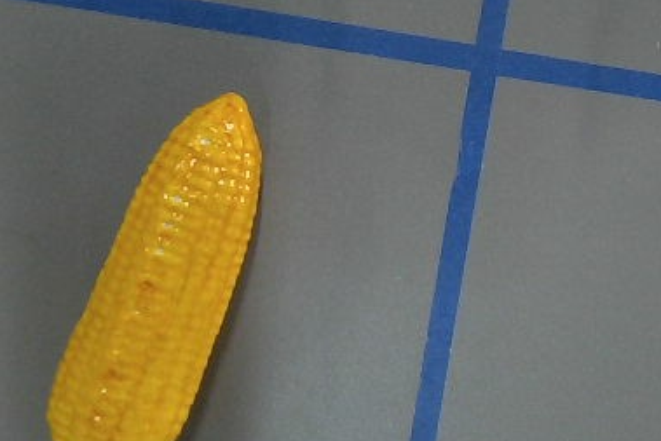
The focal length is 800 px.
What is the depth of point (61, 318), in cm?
30.4
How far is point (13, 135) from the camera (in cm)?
29.6
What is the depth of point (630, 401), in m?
0.32
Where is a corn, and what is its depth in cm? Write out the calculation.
Location: (142, 342)
Edges: (105, 263), (225, 311)
Apparent size = sqrt((225 - 105)^2 + (311 - 263)^2) = 129 px
True size ≈ 4.2 cm
Distance = focal length * true size / apparent size = 800 * 4.2 / 129 = 26.0 cm
